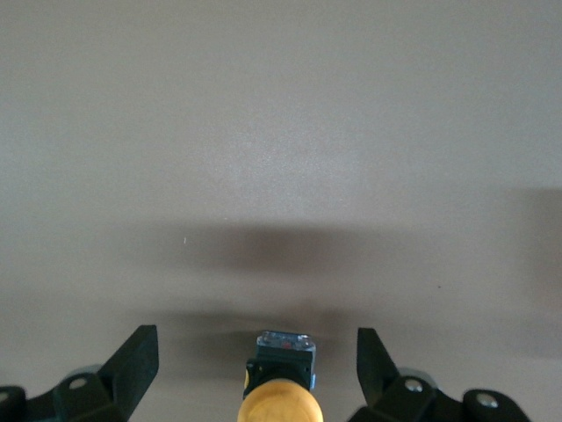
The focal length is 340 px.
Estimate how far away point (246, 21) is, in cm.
22.0
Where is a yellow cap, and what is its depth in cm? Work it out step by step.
Position in the image: (277, 400)
Edge pixels: (243, 401), (316, 401)
Size in the image = 316 − 243 = 73 px
True size ≈ 3.3 cm
Distance from the camera = focal length × true size / size in the image = 340 × 3.3 / 73 = 15.4 cm
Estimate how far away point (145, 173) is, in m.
0.225
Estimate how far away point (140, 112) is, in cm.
22.4
